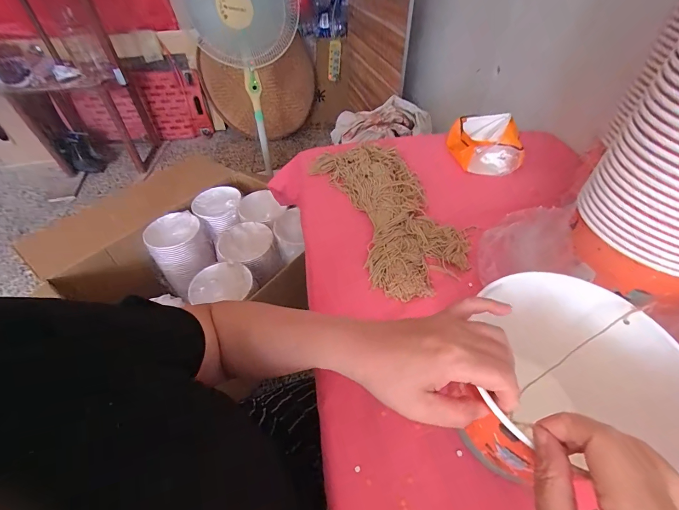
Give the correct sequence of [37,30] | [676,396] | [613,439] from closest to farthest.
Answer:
[613,439]
[676,396]
[37,30]

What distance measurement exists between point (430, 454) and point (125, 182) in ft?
7.62

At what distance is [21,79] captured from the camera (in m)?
1.71

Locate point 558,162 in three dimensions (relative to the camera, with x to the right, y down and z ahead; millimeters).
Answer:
(413, -175, 601)

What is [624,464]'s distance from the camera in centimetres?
15.8

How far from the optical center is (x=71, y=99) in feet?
6.99

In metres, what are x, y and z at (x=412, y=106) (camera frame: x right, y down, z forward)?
(0.275, -0.561, 1.204)

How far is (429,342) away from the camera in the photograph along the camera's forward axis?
0.739 feet

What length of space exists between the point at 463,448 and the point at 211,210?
3.246ft

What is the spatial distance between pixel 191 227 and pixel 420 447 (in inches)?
37.61

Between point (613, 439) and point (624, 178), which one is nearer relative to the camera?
point (613, 439)

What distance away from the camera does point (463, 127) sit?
67.5 centimetres

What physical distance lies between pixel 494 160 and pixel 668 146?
0.35 meters

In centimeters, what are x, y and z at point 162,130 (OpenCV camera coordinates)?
(-133.3, -93.8, 240.0)

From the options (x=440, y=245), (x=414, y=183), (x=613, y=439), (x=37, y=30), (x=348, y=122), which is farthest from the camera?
(x=37, y=30)

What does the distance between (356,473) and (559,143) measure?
65.1cm

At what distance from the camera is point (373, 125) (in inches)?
48.40

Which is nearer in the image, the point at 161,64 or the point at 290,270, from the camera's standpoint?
the point at 290,270

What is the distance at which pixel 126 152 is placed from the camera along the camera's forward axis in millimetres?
2132

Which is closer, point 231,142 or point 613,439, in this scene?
point 613,439

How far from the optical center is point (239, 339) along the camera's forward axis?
0.31 meters

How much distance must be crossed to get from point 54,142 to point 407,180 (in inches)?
93.73

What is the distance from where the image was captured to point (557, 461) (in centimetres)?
18.4
